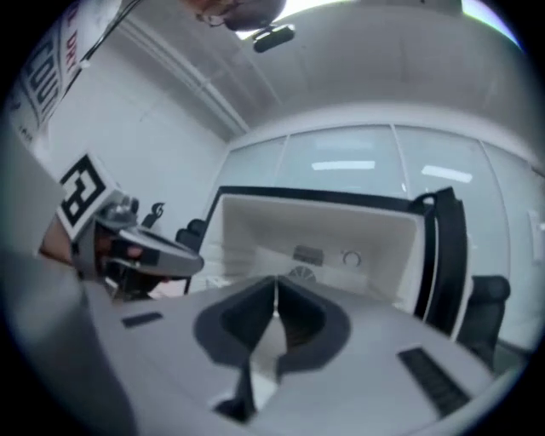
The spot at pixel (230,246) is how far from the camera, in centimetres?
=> 31.9
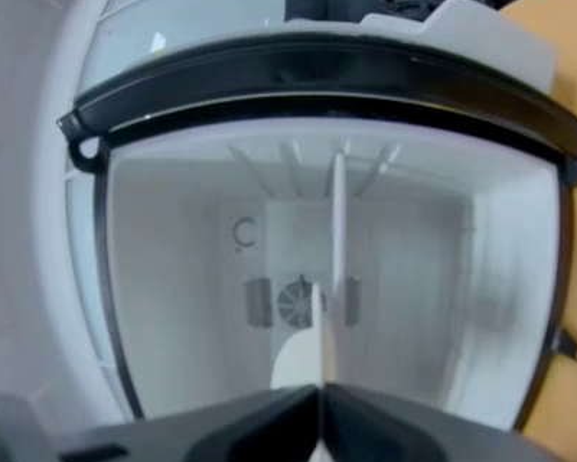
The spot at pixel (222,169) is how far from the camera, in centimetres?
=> 20.6
